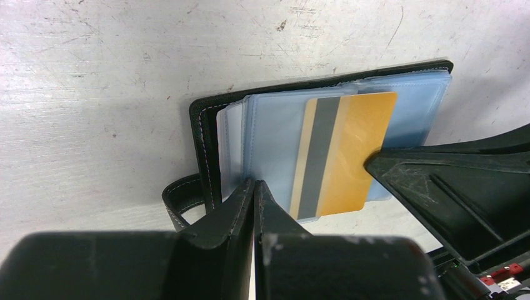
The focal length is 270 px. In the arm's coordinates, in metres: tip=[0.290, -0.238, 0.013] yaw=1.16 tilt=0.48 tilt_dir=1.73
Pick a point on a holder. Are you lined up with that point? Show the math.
Holder: pixel (204, 144)
Going straight down, the gripper lands at: (249, 175)
Offset right in the picture ≈ -0.023 m
Offset up in the picture ≈ 0.031 m
Picture right, in the arm's axes = (cos(yaw), sin(yaw)) = (cos(1.16), sin(1.16)) = (0.399, 0.917)
Picture up, in the arm's axes = (-sin(yaw), cos(yaw)) = (-0.917, 0.399)
Move = offset right × picture right + offset up × picture up = -0.023 × (0.399, 0.917) + 0.031 × (-0.917, 0.399) = (-0.038, -0.009) m
Target = tip + move = (0.290, -0.238) + (-0.038, -0.009) = (0.252, -0.247) m
Distance to move = √((-0.038)² + (-0.009)²) = 0.039 m
Lined up (within 0.02 m)? 0.039 ≥ 0.02, so no
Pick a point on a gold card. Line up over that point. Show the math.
Gold card: pixel (340, 157)
Going straight down, the gripper lands at: (249, 175)
Offset right in the picture ≈ 0.052 m
Offset up in the picture ≈ 0.008 m
Picture right, in the arm's axes = (cos(yaw), sin(yaw)) = (cos(1.16), sin(1.16)) = (0.399, 0.917)
Picture up, in the arm's axes = (-sin(yaw), cos(yaw)) = (-0.917, 0.399)
Move = offset right × picture right + offset up × picture up = 0.052 × (0.399, 0.917) + 0.008 × (-0.917, 0.399) = (0.013, 0.051) m
Target = tip + move = (0.290, -0.238) + (0.013, 0.051) = (0.303, -0.187) m
Distance to move = √(0.013² + 0.051²) = 0.053 m
Lined up already (within 0.02 m)? 0.053 ≥ 0.02, so no
